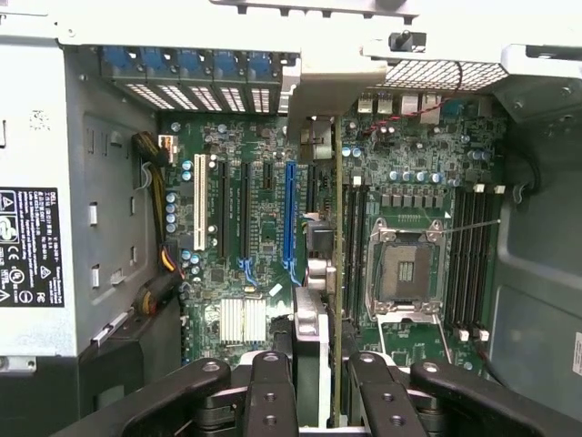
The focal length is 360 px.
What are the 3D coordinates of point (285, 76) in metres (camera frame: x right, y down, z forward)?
(-0.002, -0.090, 0.220)

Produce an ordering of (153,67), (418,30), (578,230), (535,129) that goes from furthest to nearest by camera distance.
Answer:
(535,129) > (578,230) > (153,67) > (418,30)

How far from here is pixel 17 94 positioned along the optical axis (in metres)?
0.178

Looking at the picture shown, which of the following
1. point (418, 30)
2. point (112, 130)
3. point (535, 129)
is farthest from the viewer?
point (535, 129)

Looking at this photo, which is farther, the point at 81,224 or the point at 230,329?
the point at 230,329

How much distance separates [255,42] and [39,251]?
15.6cm

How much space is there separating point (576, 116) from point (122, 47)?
29.8 centimetres

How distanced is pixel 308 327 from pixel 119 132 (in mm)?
199

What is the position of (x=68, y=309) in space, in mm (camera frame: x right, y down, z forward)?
(-120, 47, 193)

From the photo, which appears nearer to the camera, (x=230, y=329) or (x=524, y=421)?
(x=524, y=421)

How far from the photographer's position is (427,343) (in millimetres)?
361

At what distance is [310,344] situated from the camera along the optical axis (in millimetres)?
120

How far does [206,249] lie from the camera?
1.101 feet

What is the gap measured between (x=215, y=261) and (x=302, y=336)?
229mm

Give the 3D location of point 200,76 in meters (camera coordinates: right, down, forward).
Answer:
(-0.054, -0.089, 0.217)

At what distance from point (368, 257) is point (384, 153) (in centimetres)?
10.0

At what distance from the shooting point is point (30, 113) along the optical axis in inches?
7.06

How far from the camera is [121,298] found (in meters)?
0.255

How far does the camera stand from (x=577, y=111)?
237mm

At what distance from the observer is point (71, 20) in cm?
17.3

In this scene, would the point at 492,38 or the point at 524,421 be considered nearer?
the point at 524,421

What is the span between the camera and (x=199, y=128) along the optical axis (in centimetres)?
32.4

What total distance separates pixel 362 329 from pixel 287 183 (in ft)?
0.527
